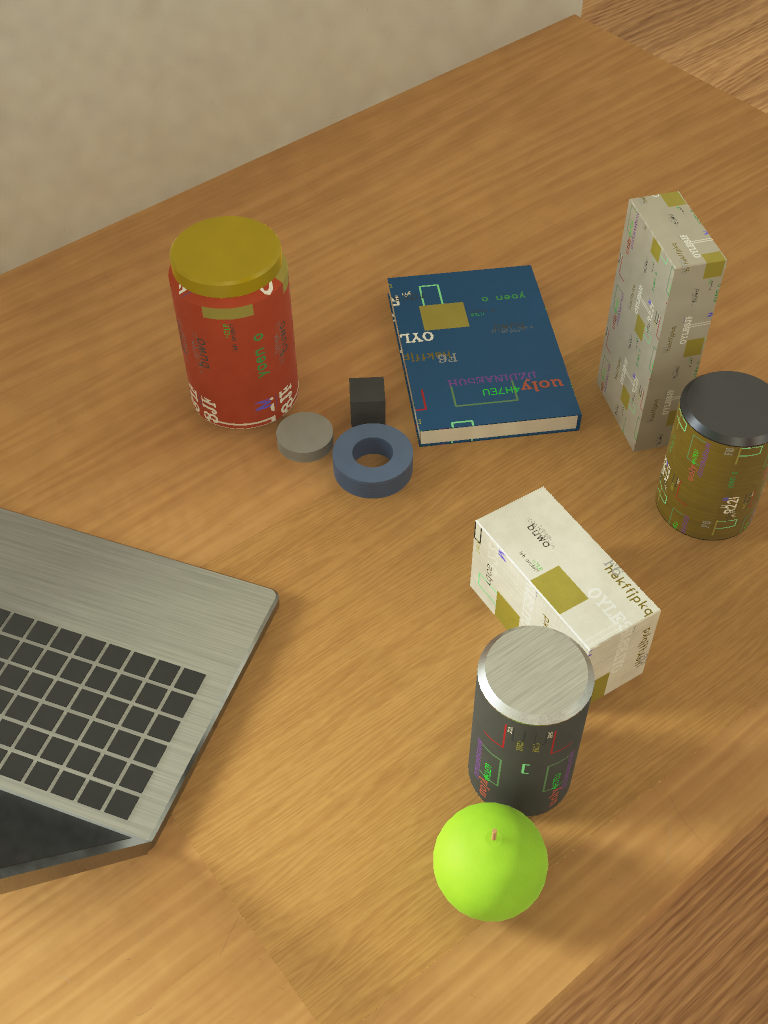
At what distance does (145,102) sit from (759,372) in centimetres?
60.2

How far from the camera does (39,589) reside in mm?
831

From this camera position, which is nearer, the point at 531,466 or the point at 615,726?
the point at 615,726

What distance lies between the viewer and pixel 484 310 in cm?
101.1

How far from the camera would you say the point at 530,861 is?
2.145 feet

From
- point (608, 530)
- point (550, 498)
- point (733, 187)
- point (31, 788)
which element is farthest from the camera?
point (733, 187)

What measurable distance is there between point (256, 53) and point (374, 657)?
635mm

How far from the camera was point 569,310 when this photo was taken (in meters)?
1.039

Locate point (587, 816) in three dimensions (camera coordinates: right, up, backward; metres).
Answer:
(0.127, -0.191, -0.728)

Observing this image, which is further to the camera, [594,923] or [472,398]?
[472,398]

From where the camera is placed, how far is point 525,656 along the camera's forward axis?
661 mm

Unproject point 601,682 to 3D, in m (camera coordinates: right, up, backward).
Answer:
(0.143, -0.112, -0.765)

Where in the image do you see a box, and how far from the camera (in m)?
[562,586], 0.750 m

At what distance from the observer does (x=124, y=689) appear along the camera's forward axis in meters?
0.776

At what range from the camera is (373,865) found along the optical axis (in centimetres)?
70.9

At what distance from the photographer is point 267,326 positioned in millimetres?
872

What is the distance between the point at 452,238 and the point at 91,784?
2.049 feet

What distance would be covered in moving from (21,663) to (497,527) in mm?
335

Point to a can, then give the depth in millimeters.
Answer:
(716, 456), 798 millimeters
